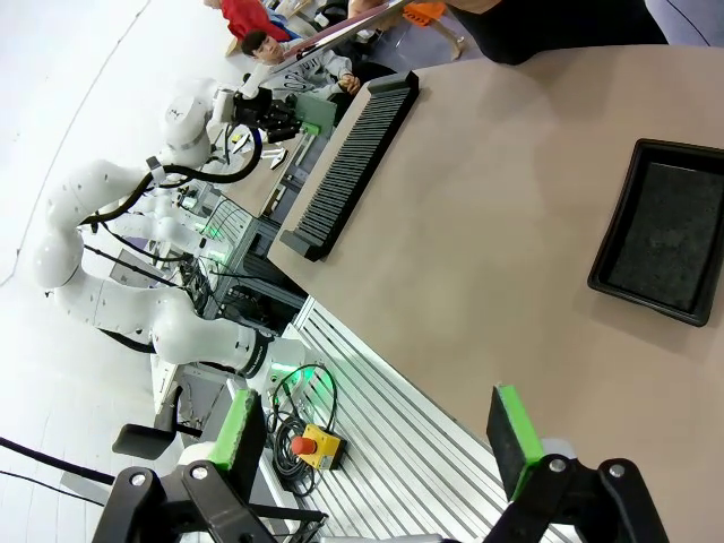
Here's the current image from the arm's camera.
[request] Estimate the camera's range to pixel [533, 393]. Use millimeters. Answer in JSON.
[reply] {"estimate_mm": 404}
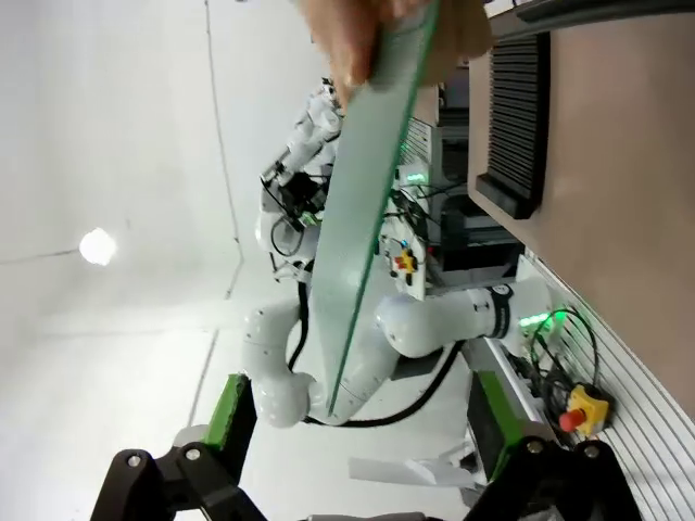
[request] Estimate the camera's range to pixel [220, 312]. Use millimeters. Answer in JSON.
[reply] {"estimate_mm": 4272}
